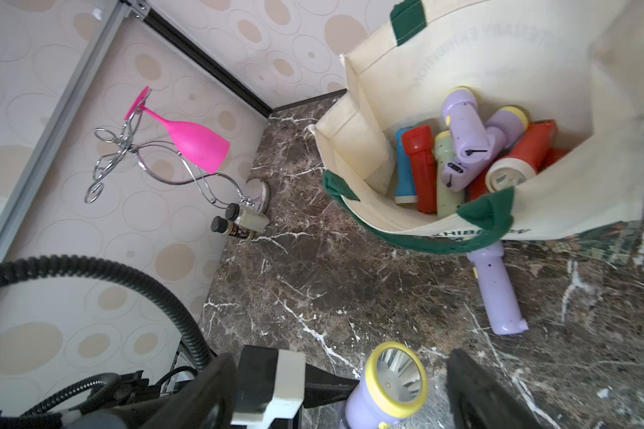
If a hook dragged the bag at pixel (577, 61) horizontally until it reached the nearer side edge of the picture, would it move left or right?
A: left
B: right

B

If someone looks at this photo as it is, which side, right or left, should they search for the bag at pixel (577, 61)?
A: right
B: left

A

